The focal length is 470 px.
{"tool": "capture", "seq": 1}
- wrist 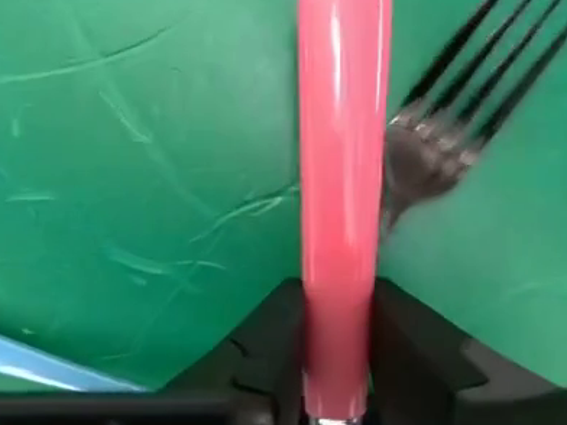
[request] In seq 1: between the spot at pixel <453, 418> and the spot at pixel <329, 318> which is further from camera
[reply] the spot at pixel <329, 318>
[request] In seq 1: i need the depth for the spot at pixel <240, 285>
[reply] around 118 mm
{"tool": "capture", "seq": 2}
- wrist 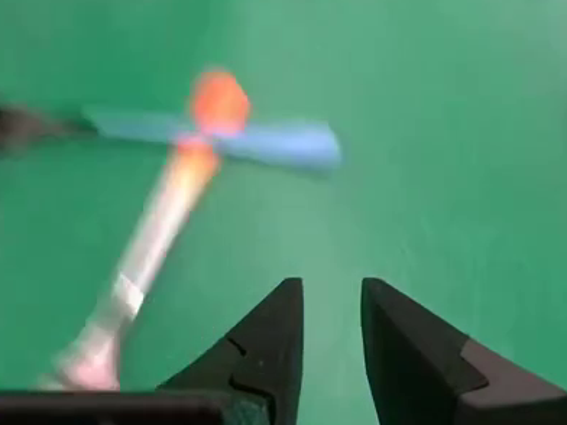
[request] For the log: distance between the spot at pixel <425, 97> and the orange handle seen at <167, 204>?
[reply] around 156 mm
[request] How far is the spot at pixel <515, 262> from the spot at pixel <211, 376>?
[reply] around 213 mm
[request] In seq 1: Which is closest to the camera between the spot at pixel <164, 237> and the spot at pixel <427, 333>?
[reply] the spot at pixel <427, 333>
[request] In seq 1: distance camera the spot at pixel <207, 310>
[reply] around 118 mm
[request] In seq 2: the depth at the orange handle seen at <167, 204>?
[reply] around 215 mm
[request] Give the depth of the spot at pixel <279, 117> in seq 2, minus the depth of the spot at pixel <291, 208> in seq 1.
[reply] 126 mm
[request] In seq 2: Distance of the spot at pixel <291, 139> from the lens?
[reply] around 236 mm
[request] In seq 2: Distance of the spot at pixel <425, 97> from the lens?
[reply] around 265 mm
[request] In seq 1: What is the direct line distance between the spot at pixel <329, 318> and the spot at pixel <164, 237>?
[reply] around 47 mm
